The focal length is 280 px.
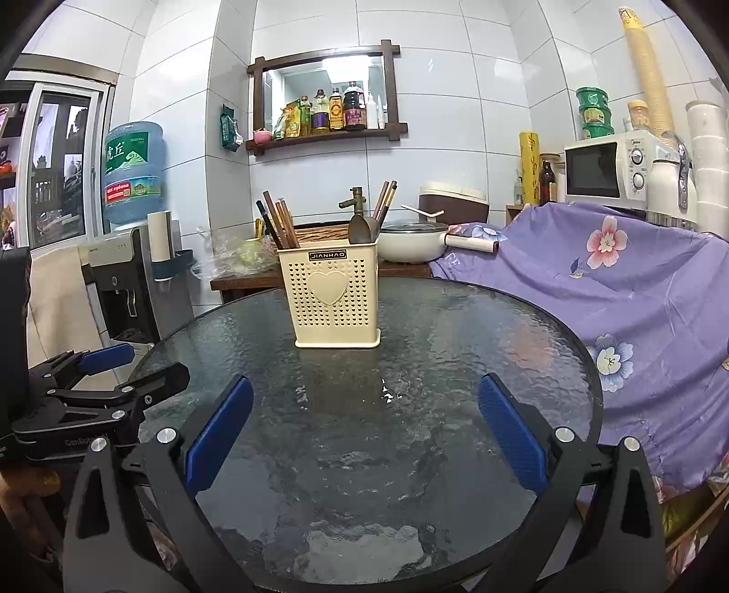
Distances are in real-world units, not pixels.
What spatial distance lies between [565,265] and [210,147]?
1324mm

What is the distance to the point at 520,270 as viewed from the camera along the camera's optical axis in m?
0.72

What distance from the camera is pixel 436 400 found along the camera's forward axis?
0.29 meters

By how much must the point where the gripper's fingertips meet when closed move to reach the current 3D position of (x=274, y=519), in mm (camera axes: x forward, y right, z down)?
(25, -70, 135)

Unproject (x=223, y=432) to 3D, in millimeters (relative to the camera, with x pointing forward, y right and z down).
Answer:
(79, -48, 47)

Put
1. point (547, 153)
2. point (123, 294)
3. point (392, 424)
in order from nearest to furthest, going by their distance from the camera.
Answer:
point (392, 424)
point (123, 294)
point (547, 153)

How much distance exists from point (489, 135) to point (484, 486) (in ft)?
4.76

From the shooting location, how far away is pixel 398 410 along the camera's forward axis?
0.28 metres

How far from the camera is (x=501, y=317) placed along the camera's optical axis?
0.49 metres

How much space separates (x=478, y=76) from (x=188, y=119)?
137.8 centimetres

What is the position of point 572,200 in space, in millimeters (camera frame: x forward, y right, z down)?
(812, 799, -363)

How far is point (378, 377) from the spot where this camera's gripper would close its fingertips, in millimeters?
230

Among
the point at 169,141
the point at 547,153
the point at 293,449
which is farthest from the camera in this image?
the point at 547,153

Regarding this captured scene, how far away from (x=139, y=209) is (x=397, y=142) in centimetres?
114.3

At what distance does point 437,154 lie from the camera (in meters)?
1.19

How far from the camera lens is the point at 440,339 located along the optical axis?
431 millimetres

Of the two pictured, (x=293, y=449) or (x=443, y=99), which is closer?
(x=293, y=449)

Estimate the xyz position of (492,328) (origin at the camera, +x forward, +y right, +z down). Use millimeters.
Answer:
(448, 223, 59)

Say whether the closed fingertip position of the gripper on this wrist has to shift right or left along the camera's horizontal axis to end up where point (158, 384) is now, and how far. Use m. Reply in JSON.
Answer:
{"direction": "left", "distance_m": 0.116}

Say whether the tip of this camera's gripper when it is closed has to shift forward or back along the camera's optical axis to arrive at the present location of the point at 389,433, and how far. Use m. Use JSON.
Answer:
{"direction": "forward", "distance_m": 0.121}

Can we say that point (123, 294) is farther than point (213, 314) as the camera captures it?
Yes

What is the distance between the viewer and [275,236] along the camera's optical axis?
38.3cm

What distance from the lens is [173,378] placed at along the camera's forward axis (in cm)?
13.5

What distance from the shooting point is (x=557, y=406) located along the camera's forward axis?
242 millimetres

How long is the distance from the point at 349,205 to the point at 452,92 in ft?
2.63

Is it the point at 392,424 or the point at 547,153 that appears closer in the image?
the point at 392,424

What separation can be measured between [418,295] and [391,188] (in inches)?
11.56
